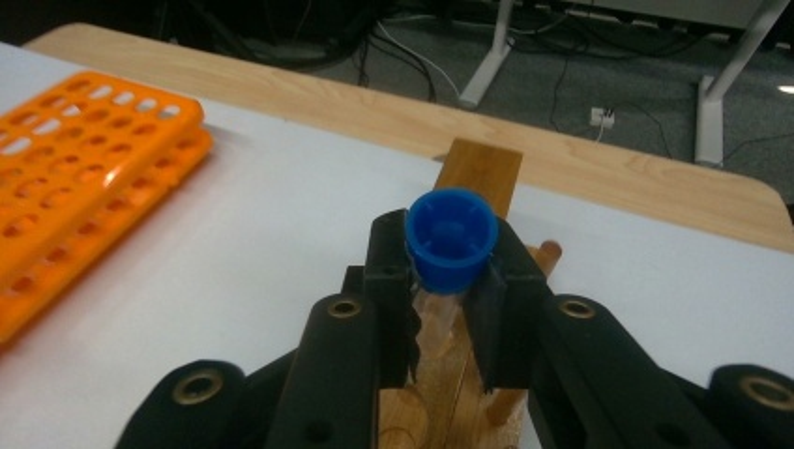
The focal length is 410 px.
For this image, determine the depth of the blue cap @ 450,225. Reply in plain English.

Looking through the camera, the blue cap @ 450,225 is about 8.7 centimetres away.

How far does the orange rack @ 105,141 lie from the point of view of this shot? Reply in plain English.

The photo places the orange rack @ 105,141 at a depth of 27.1 centimetres.

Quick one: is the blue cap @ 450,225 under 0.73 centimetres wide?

no

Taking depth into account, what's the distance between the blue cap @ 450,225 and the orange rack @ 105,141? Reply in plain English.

The 3D distance between the blue cap @ 450,225 and the orange rack @ 105,141 comes to 28.3 centimetres.

